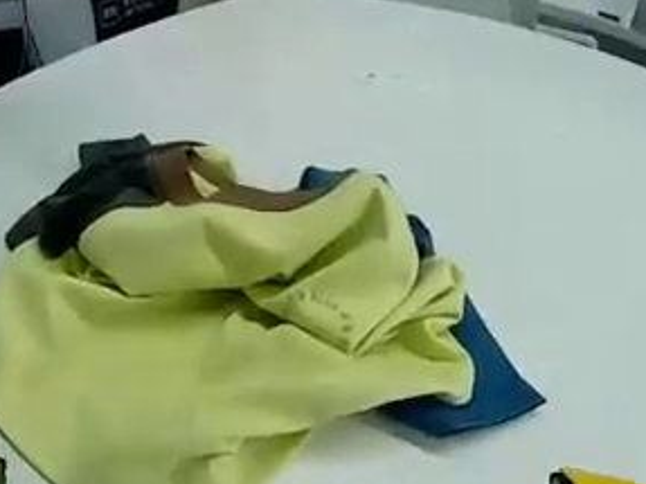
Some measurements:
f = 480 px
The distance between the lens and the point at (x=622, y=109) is 56cm.
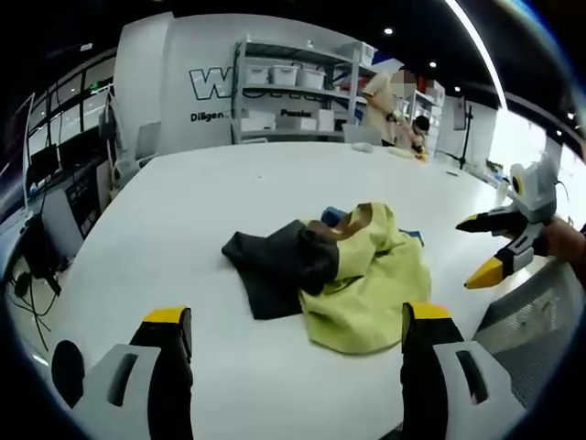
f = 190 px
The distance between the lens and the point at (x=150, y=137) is 144cm.
